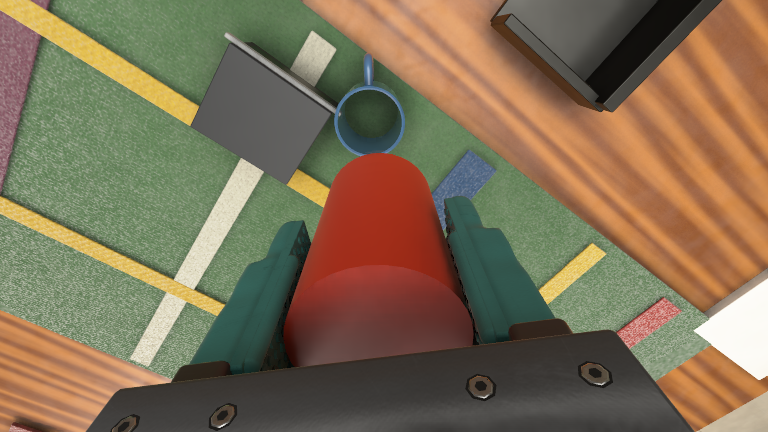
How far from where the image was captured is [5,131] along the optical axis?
0.53 meters

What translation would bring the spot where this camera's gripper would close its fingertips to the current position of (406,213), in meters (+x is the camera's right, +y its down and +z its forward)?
(0.010, -0.010, -0.030)

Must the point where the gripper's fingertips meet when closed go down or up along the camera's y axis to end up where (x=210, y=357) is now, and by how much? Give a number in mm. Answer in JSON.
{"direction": "down", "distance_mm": 25}

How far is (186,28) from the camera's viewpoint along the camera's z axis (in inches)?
18.65

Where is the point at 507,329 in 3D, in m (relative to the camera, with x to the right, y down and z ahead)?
(0.028, 0.025, 0.079)

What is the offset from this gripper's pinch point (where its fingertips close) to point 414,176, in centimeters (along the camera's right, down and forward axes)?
(1.7, -2.8, 1.3)

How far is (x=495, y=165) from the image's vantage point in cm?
56.3

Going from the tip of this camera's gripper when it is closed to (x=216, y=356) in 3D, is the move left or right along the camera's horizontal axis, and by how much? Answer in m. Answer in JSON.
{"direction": "left", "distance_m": 0.038}

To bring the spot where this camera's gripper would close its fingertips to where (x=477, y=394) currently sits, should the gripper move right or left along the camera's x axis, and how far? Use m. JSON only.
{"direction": "right", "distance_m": 0.017}

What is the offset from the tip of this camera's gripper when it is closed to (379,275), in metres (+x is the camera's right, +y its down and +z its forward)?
(0.001, 0.007, -0.059)

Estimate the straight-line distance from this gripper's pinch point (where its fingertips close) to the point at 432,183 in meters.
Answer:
0.43

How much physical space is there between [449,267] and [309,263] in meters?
0.04

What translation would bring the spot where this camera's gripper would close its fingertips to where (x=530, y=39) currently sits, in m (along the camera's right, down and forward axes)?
(0.181, -0.225, 0.279)

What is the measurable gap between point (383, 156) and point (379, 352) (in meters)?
0.10

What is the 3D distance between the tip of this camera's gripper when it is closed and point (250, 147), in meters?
0.37

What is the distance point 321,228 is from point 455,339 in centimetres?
6.0

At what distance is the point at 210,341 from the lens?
91 millimetres

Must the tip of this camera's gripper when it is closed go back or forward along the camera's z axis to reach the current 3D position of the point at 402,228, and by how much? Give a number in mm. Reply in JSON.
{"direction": "back", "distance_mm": 41}

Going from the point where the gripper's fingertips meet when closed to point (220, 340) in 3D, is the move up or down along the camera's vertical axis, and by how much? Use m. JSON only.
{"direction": "down", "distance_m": 0.022}

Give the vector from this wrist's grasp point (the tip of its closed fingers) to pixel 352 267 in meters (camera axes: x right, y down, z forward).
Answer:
(-0.006, 0.004, -0.060)
